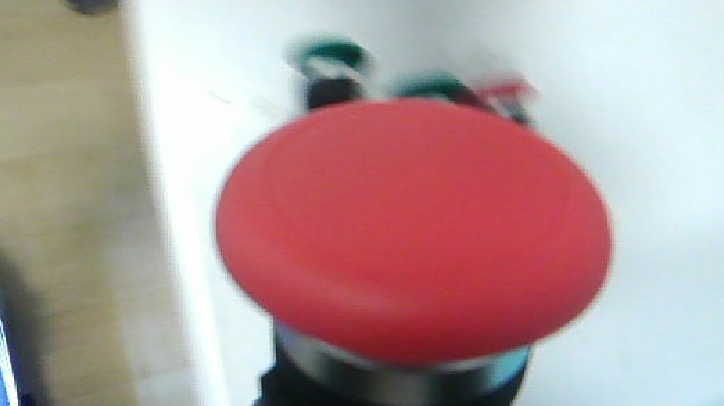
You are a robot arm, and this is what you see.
Input: Before the grasp: does the red cap fit within a 2.2 cm grip aperture? Return a boolean.
Output: False
Input: Say the depth of the red cap. I need it in cm.
Output: The red cap is at a depth of 7.3 cm.
